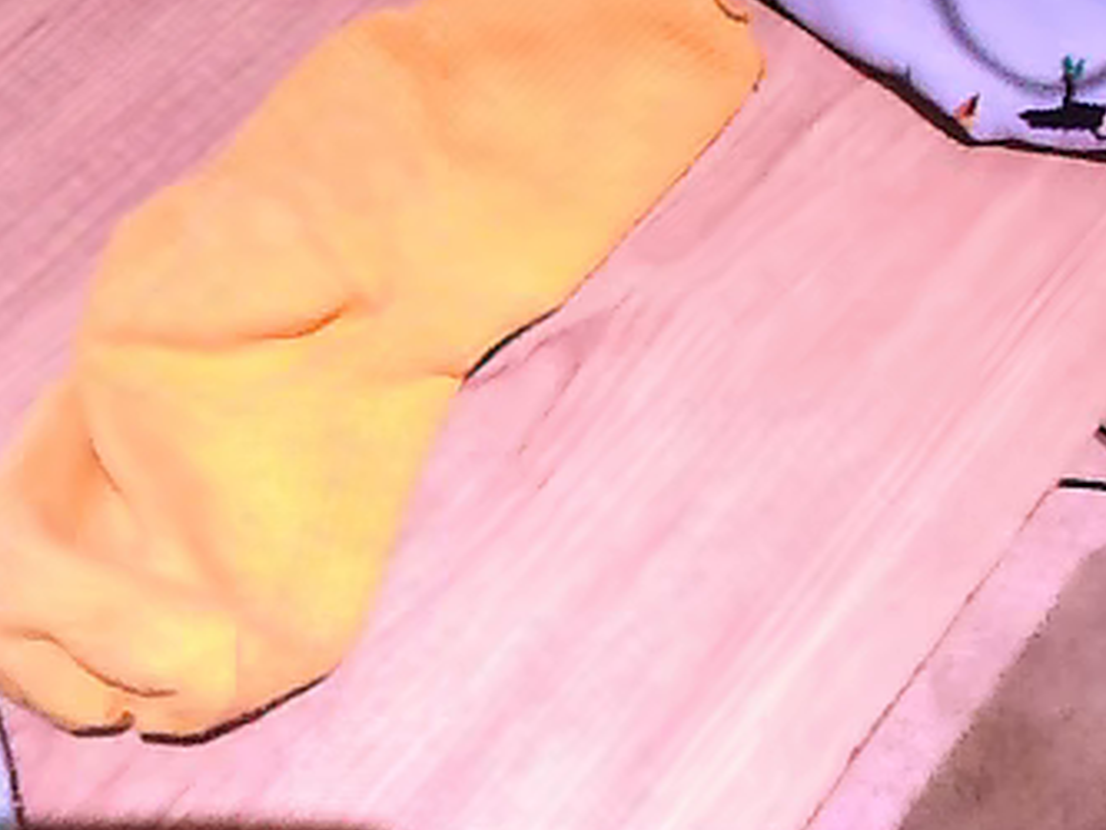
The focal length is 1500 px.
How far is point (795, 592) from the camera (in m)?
0.293
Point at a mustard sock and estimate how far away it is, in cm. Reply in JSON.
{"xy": [164, 566], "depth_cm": 25.2}
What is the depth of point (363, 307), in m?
0.293
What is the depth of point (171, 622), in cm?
24.4
